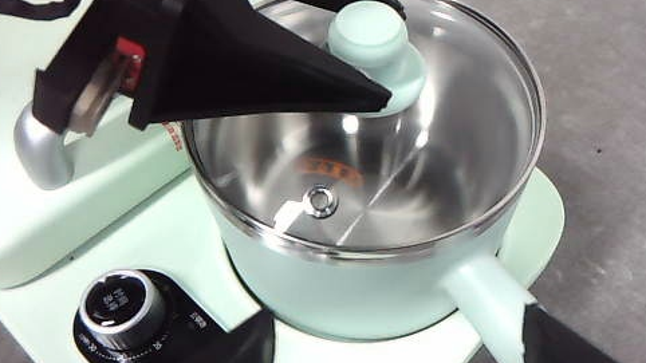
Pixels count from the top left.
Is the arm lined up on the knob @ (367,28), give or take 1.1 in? No
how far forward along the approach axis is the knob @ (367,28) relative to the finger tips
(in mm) Approx. 131 mm
